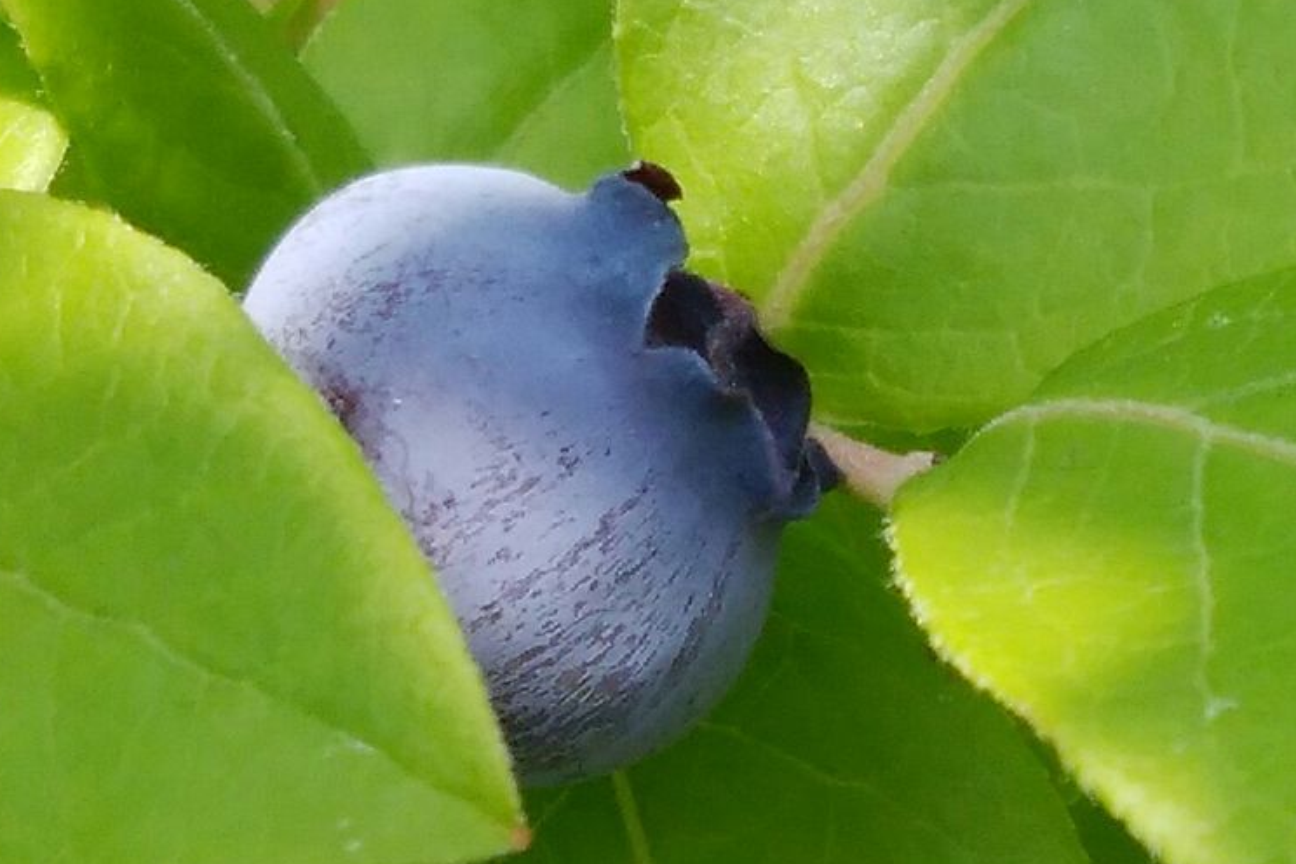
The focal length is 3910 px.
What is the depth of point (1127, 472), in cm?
6.4
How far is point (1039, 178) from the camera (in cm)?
7.2
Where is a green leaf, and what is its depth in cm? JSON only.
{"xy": [60, 612], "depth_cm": 5.8}
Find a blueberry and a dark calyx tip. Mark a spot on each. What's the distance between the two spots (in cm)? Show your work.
Blueberry: at (556, 436), depth ≈ 6.3 cm
Dark calyx tip: at (748, 380), depth ≈ 6.6 cm
Gap across the image ≈ 0.3 cm
Depth gap = 6.6 - 6.3 = 0.3 cm
Total distance = sqrt(gap across the image^2 + depth gap^2) = sqrt(0.3^2 + 0.3^2) = 0.4 cm
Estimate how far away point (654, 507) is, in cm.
6.4
